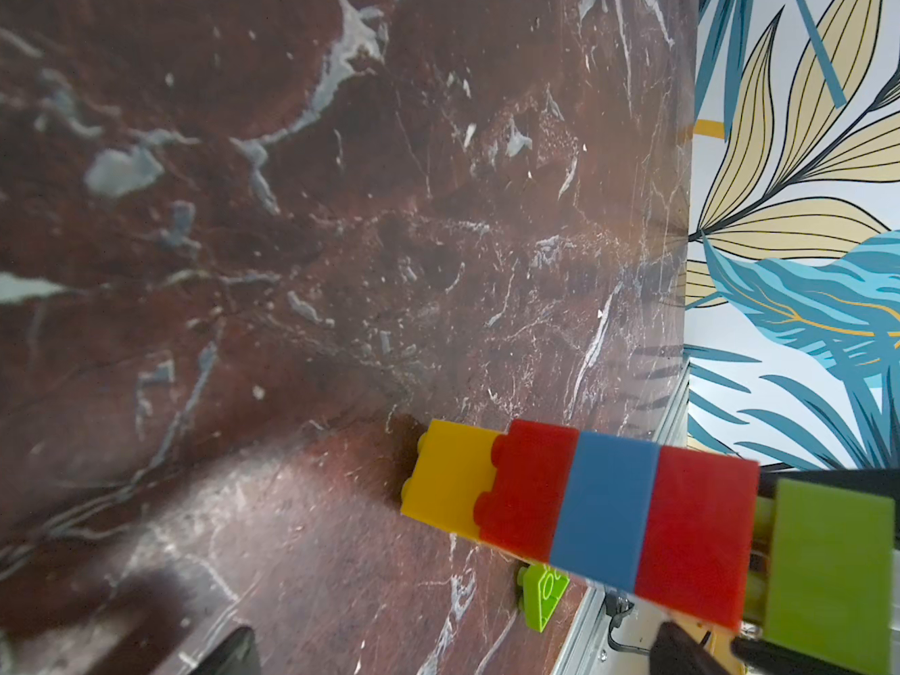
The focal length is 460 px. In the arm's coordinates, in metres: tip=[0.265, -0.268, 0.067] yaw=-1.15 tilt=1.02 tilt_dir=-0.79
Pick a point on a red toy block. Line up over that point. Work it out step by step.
Red toy block: pixel (693, 568)
Where the gripper would land: (297, 567)
Error right in the image ≈ 0.025 m
Error up in the image ≈ 0.017 m
Image right, in the arm's axes = (cos(yaw), sin(yaw)) = (cos(-1.15), sin(-1.15)) = (0.408, -0.913)
Image up, in the arm's axes = (-sin(yaw), cos(yaw)) = (0.913, 0.408)
Move = error right × image right + error up × image up = 0.025 × (0.408, -0.913) + 0.017 × (0.913, 0.408) = (0.026, -0.016) m
Target = tip + move = (0.265, -0.268) + (0.026, -0.016) = (0.291, -0.284) m
Distance to move = √(0.026² + (-0.016)²) = 0.031 m
Lined up before moving (within 0.02 m)? 0.031 ≥ 0.02, so no
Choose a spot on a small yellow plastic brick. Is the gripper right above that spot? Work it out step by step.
Small yellow plastic brick: pixel (454, 473)
Where the gripper would land: (297, 567)
Error right in the image ≈ 0.037 m
Error up in the image ≈ 0.020 m
Image right, in the arm's axes = (cos(yaw), sin(yaw)) = (cos(-1.15), sin(-1.15)) = (0.408, -0.913)
Image up, in the arm's axes = (-sin(yaw), cos(yaw)) = (0.913, 0.408)
Move = error right × image right + error up × image up = 0.037 × (0.408, -0.913) + 0.020 × (0.913, 0.408) = (0.033, -0.026) m
Target = tip + move = (0.265, -0.268) + (0.033, -0.026) = (0.298, -0.294) m
Distance to move = √(0.033² + (-0.026)²) = 0.042 m
Lined up (within 0.02 m)? 0.042 ≥ 0.02, so no
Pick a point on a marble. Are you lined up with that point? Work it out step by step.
Marble: pixel (210, 230)
Where the gripper would land: (297, 567)
Error right in the image ≈ -0.017 m
Error up in the image ≈ 0.081 m
Image right, in the arm's axes = (cos(yaw), sin(yaw)) = (cos(-1.15), sin(-1.15)) = (0.408, -0.913)
Image up, in the arm's axes = (-sin(yaw), cos(yaw)) = (0.913, 0.408)
Move = error right × image right + error up × image up = -0.017 × (0.408, -0.913) + 0.081 × (0.913, 0.408) = (0.067, 0.049) m
Target = tip + move = (0.265, -0.268) + (0.067, 0.049) = (0.332, -0.219) m
Distance to move = √(0.067² + 0.049²) = 0.083 m
Lined up (within 0.02 m)? 0.083 ≥ 0.02, so no
